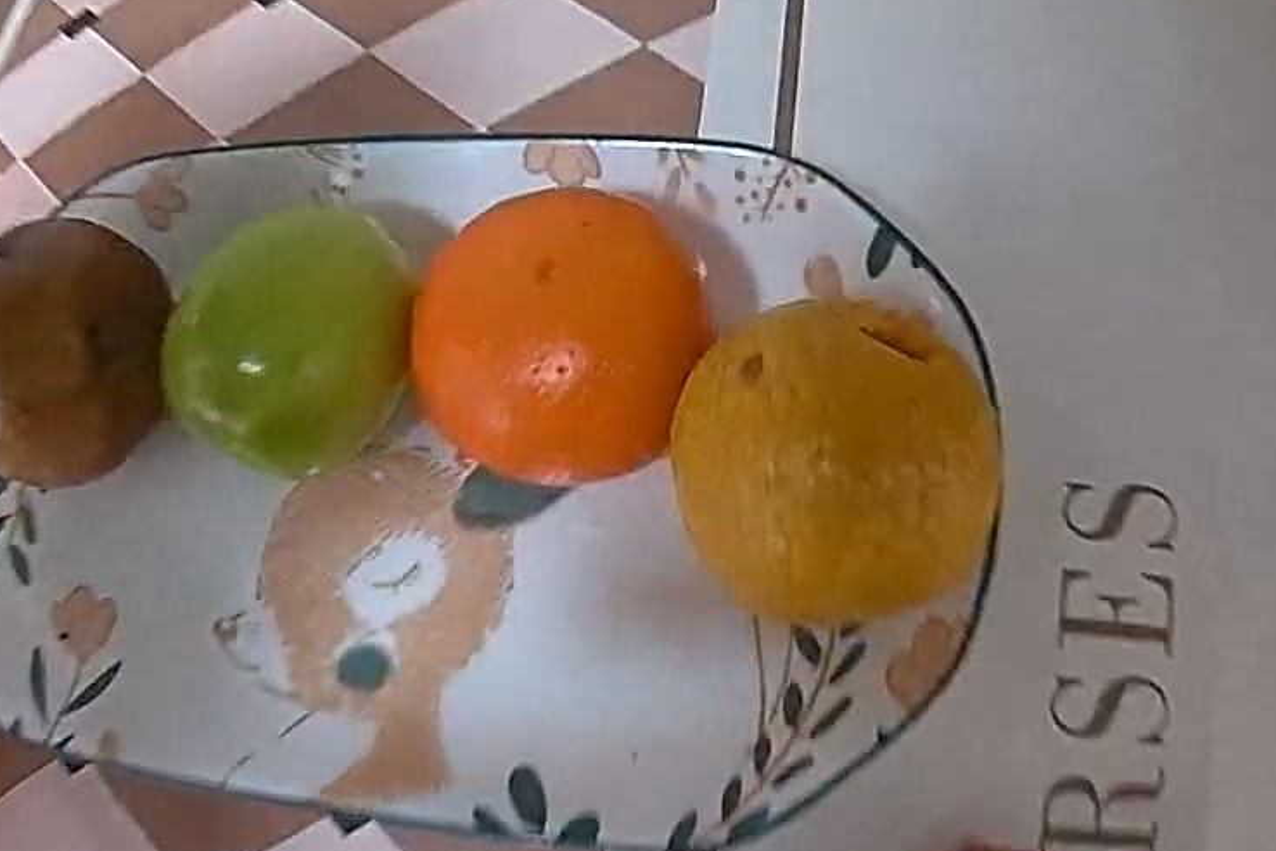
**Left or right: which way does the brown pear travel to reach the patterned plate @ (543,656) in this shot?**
Right.

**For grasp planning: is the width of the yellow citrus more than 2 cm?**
Yes.

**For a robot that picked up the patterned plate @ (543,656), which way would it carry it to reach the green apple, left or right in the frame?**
Left.

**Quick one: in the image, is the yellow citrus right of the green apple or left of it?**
Right.

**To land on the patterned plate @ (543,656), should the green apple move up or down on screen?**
Down.

